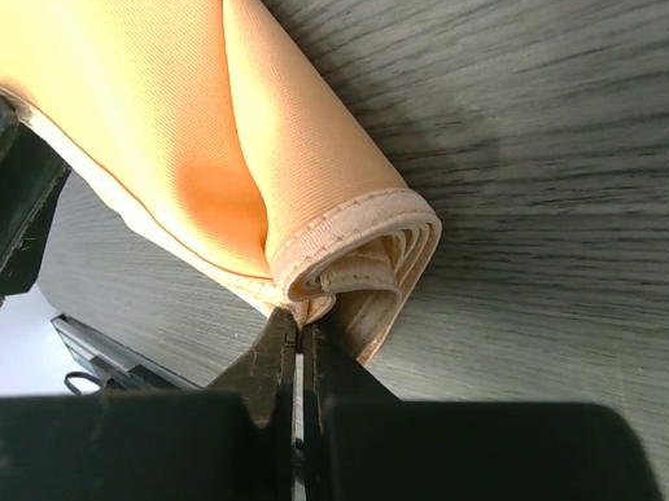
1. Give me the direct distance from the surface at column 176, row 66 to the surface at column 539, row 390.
Roughly 11.1 centimeters in a straight line.
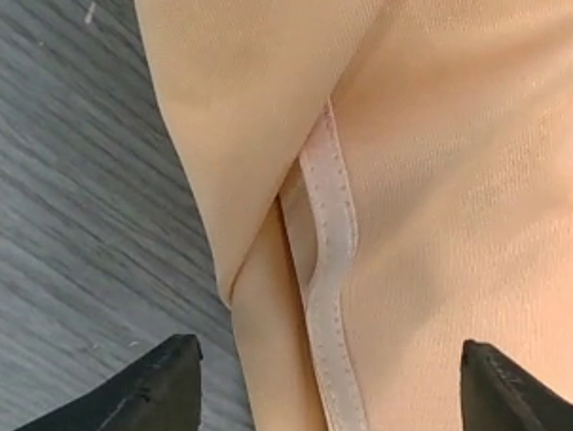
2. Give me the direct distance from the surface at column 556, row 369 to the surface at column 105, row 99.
Roughly 11.8 centimeters in a straight line.
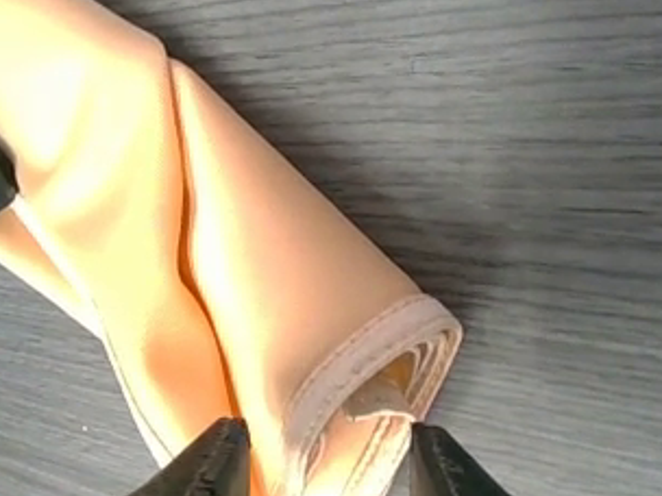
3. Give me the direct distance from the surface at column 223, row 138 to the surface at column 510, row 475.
Roughly 8.8 centimeters in a straight line.
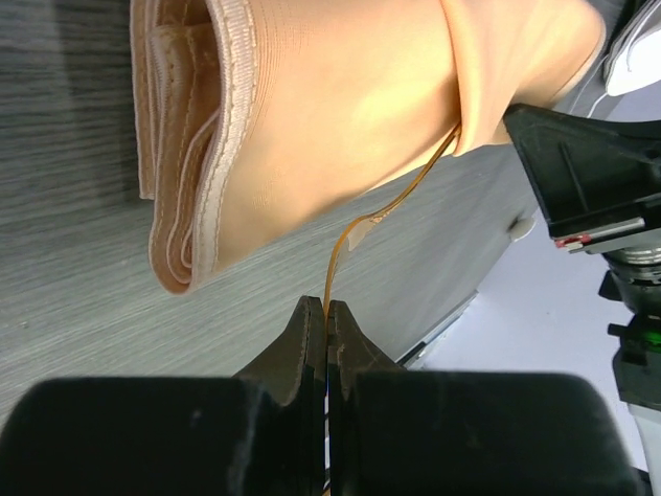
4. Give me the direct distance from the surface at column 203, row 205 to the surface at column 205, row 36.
Roughly 3.6 centimeters in a straight line.
